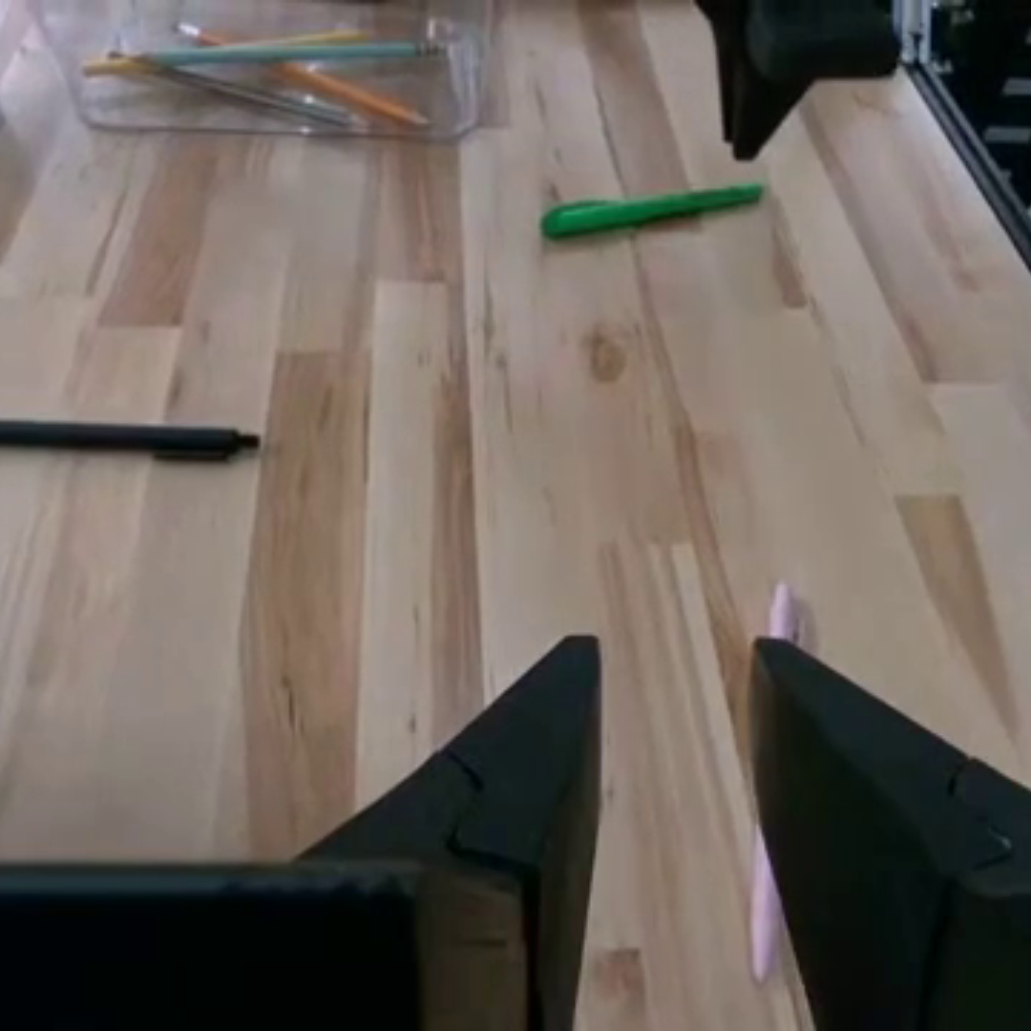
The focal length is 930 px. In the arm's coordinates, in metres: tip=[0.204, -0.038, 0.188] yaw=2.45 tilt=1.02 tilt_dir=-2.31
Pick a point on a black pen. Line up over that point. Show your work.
Black pen: at (170, 442)
Going straight down, the gripper lands at: (584, 1028)
Error right in the picture ≈ -0.179 m
Error up in the picture ≈ 0.213 m
Picture right, in the arm's axes = (cos(yaw), sin(yaw)) = (cos(2.45), sin(2.45)) = (-0.770, 0.638)
Picture up, in the arm's axes = (-sin(yaw), cos(yaw)) = (-0.638, -0.770)
Move = error right × picture right + error up × picture up = -0.179 × (-0.770, 0.638) + 0.213 × (-0.638, -0.770) = (0.002, -0.278) m
Goal = tip + move = (0.204, -0.038) + (0.002, -0.278) = (0.206, -0.316) m
Distance to move = √(0.002² + (-0.278)²) = 0.278 m
Lined up to begin with (within 0.02 m)? 0.278 ≥ 0.02, so no
